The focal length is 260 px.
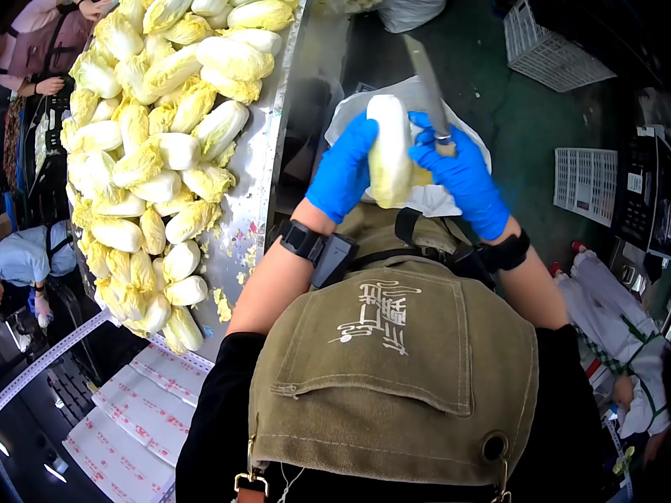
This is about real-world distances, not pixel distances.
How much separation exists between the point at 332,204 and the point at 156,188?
1.316 feet

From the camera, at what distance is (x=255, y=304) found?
31.0 centimetres

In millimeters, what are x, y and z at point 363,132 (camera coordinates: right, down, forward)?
(33, -136, 271)

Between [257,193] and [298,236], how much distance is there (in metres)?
0.27

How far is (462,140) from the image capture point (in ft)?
0.82

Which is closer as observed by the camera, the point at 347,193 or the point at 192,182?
the point at 347,193

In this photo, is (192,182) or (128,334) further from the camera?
(128,334)

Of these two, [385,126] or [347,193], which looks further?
[347,193]

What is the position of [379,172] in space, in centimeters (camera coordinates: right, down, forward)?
(5.3, -9.5, 29.7)

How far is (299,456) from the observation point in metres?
0.10

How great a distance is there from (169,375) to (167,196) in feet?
3.43

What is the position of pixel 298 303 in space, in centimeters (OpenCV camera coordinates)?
(-3.5, 5.0, 24.3)

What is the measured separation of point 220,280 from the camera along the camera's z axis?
61.4cm

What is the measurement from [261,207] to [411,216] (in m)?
0.29

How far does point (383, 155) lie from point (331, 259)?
0.446 ft

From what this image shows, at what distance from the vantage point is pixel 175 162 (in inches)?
16.02

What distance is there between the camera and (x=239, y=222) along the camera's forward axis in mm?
543

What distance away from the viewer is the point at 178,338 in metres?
0.64

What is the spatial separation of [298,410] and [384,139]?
0.898 feet

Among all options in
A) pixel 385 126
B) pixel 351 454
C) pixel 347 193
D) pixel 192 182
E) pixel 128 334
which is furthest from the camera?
pixel 128 334

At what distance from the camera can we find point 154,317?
56.0 centimetres

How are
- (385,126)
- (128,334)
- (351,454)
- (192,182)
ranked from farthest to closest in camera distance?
(128,334)
(192,182)
(385,126)
(351,454)

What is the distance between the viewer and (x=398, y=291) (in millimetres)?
223
